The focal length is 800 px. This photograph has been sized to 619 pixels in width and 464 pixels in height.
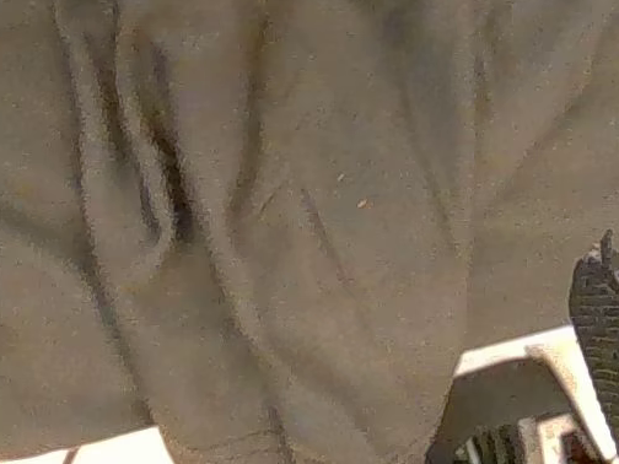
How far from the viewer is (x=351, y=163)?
0.193 m

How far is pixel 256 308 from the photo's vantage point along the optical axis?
0.631 ft

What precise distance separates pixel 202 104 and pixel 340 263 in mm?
51

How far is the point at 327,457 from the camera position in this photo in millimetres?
199

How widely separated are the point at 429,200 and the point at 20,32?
0.102 m

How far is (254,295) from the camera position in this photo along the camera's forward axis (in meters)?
0.193

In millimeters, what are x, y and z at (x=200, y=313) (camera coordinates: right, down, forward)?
(-28, 21, 199)

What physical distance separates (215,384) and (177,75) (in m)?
0.080

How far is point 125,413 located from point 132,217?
6.3 centimetres

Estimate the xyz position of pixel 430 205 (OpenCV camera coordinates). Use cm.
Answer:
(2.8, -0.6, 20.0)

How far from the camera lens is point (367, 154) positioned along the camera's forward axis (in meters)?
0.193

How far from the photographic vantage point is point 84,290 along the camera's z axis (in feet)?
0.626

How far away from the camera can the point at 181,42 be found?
0.176m

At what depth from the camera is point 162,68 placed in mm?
177

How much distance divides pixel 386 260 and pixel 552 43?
0.062 m

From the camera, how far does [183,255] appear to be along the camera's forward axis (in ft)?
0.631

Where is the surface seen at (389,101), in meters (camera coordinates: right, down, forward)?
(0.018, -0.030, 0.191)

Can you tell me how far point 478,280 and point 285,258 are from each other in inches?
2.12
